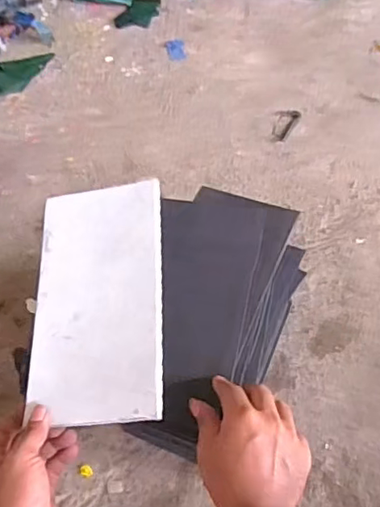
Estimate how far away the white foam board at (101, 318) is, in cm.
59.9
